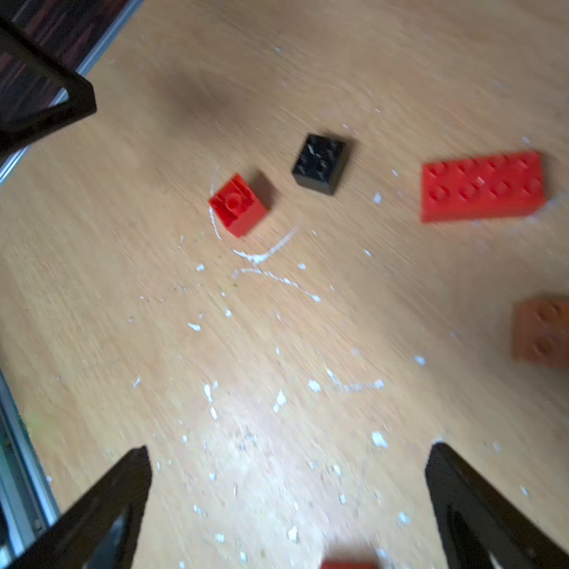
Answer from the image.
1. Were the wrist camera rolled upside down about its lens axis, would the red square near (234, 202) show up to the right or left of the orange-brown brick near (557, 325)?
Right
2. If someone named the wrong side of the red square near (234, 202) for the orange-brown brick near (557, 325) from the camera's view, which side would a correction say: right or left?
Right
